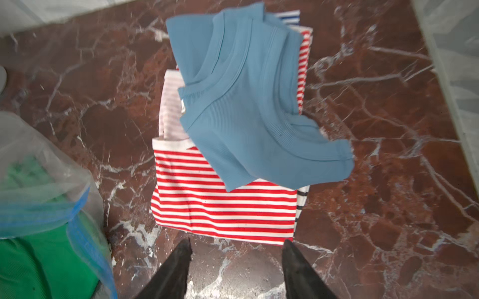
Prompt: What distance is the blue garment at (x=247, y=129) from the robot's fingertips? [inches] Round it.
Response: Approx. 5 in.

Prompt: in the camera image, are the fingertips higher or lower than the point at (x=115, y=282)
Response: Higher.

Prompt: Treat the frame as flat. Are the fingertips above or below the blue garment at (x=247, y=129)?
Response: Below.

